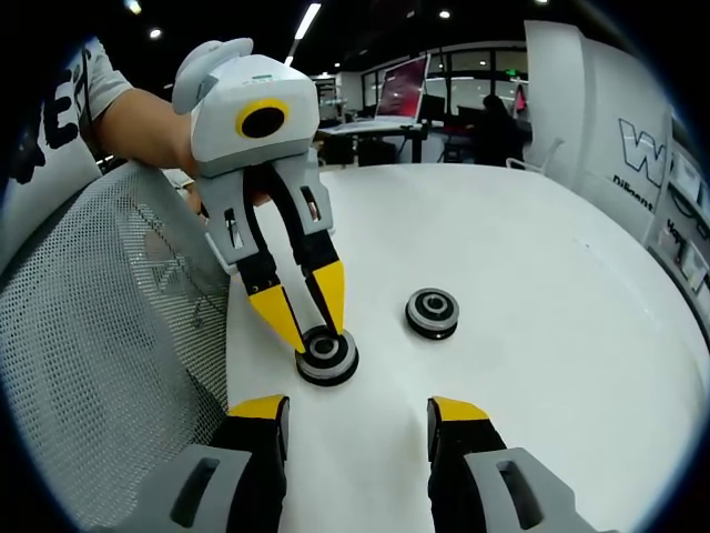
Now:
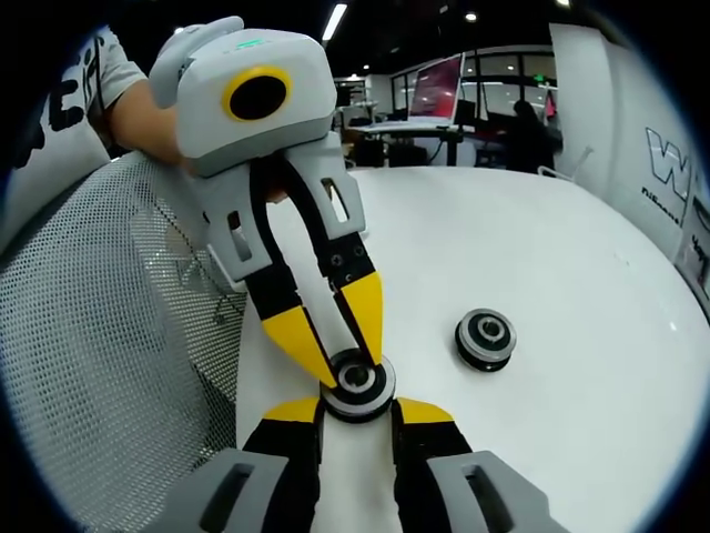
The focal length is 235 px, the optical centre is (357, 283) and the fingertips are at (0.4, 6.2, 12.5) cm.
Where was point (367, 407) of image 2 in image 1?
[333, 370]
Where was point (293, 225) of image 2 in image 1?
[273, 224]
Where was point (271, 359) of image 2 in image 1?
[254, 335]
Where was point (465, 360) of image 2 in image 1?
[414, 330]
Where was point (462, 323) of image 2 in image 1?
[410, 300]
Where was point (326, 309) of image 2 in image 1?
[299, 290]
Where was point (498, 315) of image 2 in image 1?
[442, 292]
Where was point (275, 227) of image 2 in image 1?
[261, 223]
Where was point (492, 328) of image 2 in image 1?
[436, 303]
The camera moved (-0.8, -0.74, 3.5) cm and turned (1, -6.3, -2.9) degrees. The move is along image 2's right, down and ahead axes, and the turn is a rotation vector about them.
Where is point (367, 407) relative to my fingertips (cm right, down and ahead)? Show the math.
In image 1: (333, 370)
Lens distortion: too large to triangulate
Estimated depth ≈ 10.6 cm
Right of the camera ≈ 0.5 cm
Down from the camera ≈ 6.2 cm
Offset = (right, down, depth) - fingertips = (0.5, 6.2, 10.6) - (0.4, 6.2, 12.5) = (0.1, 0.0, -1.9) cm
Would the fingertips close on that exact spot? yes
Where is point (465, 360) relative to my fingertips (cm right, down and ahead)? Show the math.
In image 1: (414, 330)
Lens distortion: too large to triangulate
Estimated depth ≈ 13.4 cm
Right of the camera ≈ 6.9 cm
Down from the camera ≈ 4.9 cm
Offset = (right, down, depth) - fingertips = (6.9, 4.9, 13.4) - (0.4, 6.2, 12.5) = (6.5, -1.3, 0.9) cm
Would the fingertips close on that exact spot? no
